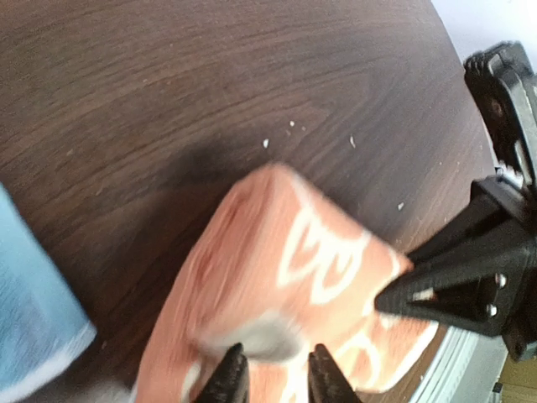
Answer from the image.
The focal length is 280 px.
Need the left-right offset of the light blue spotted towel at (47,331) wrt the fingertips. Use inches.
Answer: About 3.2 in left, I think.
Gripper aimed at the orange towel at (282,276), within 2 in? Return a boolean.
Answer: True
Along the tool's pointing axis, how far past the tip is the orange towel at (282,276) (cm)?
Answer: Looks like 1.1 cm.
